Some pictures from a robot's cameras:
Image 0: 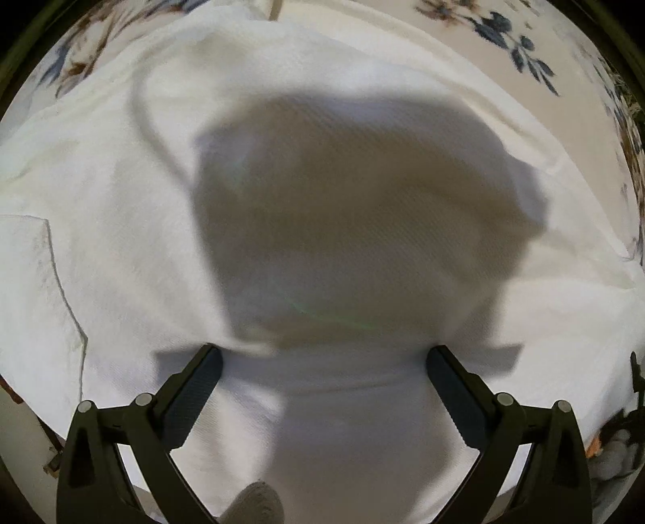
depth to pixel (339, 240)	7.8cm.
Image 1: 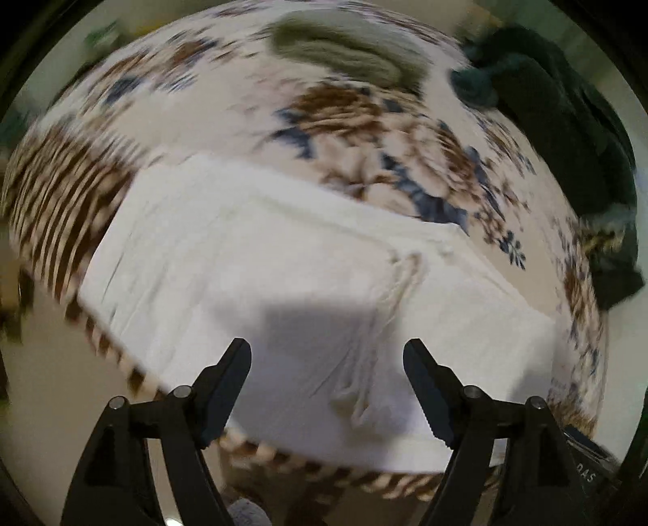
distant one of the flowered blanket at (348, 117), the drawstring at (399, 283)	The flowered blanket.
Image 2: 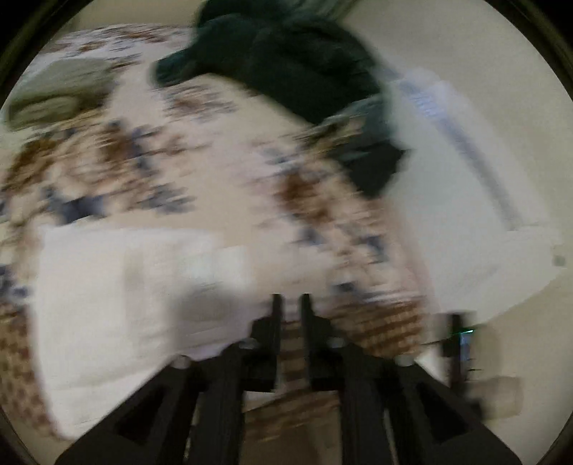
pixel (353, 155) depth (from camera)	53.7cm.
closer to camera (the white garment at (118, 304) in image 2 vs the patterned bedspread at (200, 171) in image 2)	The white garment.
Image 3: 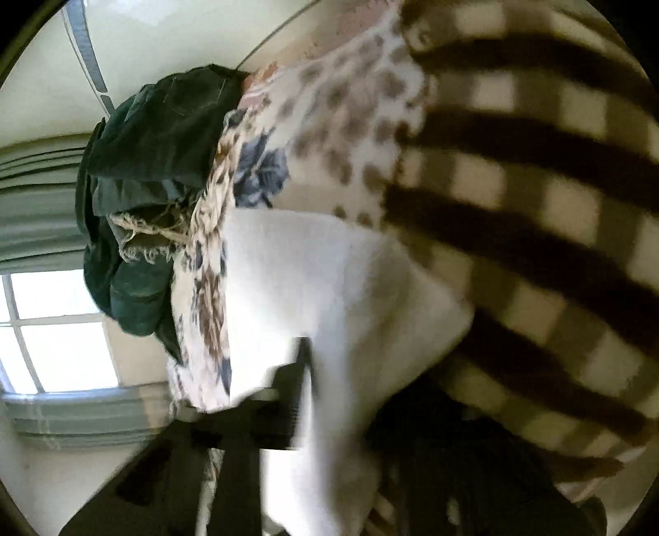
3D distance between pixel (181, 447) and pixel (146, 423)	254.1cm.
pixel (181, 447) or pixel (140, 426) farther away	Pixel (140, 426).
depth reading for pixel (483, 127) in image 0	6.8cm.
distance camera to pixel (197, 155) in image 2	37.4cm.
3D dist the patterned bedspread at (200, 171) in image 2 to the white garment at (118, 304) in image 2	26.4cm.
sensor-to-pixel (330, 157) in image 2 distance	54.8cm.
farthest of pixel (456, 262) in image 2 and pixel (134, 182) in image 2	Pixel (456, 262) in image 2.
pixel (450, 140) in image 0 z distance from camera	6.9cm.
